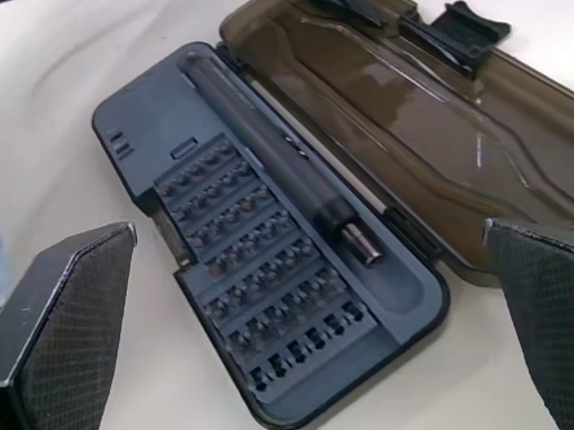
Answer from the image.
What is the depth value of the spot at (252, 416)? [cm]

roughly 18.3 centimeters

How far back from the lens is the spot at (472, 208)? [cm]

roughly 20.1 centimeters

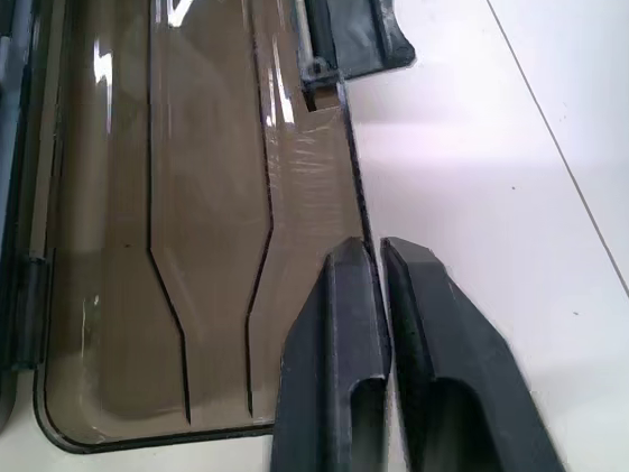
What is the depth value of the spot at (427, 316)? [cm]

roughly 6.7 centimeters

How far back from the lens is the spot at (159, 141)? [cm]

roughly 13.6 centimeters

